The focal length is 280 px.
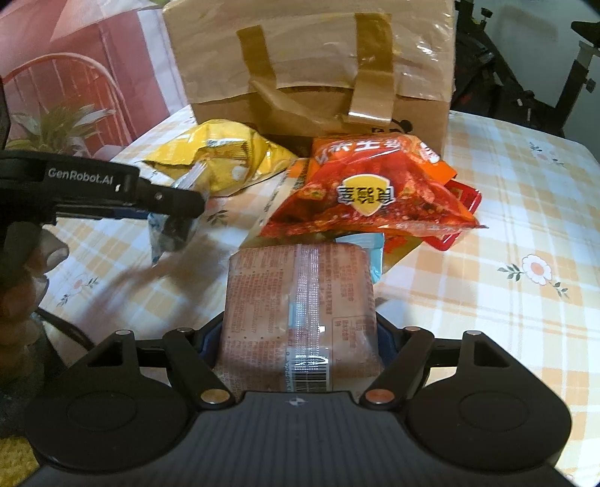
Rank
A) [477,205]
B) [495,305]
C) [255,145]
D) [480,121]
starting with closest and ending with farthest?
[495,305], [477,205], [255,145], [480,121]

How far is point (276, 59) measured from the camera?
206 millimetres

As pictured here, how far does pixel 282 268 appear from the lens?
11.6 cm

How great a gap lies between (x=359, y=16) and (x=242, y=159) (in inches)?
5.78

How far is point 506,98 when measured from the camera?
764mm

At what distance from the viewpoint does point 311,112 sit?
0.234 m

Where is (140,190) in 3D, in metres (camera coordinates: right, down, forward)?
(-0.078, -0.029, 0.122)

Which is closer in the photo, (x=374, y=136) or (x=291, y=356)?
(x=291, y=356)

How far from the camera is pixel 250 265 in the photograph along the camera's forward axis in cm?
12.0

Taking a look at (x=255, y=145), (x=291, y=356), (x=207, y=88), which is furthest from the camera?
(x=207, y=88)

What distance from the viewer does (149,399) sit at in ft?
0.163

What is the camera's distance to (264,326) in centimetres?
10.2

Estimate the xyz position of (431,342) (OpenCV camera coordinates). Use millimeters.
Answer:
(43, 31, 79)

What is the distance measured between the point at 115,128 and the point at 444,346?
0.684 metres

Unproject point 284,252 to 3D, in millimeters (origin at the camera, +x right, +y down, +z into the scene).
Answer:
(-6, 2, 121)

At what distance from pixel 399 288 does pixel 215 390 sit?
0.145 m

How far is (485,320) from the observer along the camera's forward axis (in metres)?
0.143

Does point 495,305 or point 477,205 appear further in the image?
point 477,205

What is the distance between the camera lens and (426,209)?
0.463 ft

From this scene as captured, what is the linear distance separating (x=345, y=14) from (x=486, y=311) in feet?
0.764

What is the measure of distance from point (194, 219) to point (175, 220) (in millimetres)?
12

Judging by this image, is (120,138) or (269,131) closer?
(269,131)

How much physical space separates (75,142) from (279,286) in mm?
590
